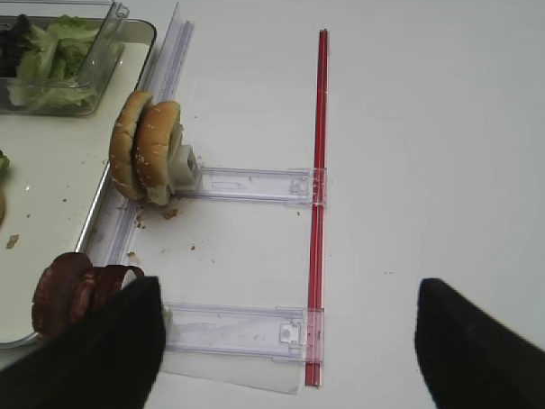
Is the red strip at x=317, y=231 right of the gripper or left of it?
right
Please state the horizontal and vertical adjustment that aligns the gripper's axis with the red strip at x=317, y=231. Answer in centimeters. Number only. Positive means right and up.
2.5, -9.8
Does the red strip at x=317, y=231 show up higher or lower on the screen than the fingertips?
higher
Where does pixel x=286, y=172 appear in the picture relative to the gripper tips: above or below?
above
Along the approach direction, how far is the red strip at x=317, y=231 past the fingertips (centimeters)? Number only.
23.9
